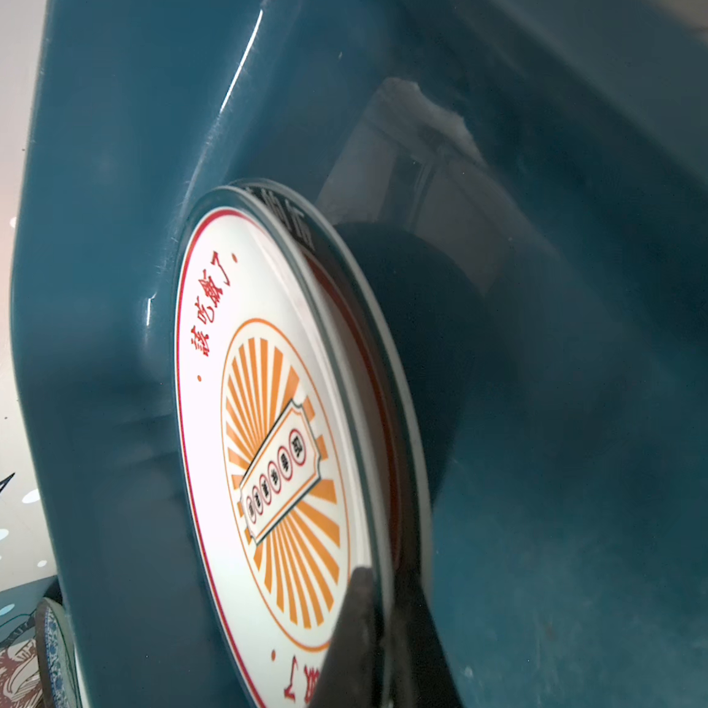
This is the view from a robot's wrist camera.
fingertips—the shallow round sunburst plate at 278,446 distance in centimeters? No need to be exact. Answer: 8 centimeters.
